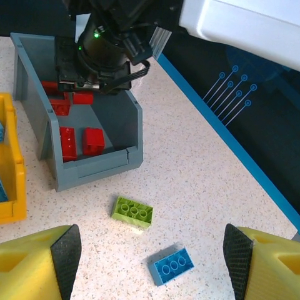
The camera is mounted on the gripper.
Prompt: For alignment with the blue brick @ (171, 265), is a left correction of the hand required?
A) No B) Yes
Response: A

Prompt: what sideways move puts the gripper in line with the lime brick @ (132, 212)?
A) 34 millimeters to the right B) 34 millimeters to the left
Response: B

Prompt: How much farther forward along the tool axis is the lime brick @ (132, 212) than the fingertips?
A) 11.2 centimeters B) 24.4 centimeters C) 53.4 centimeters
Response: B

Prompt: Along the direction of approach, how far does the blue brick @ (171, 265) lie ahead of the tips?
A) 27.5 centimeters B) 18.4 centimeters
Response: B

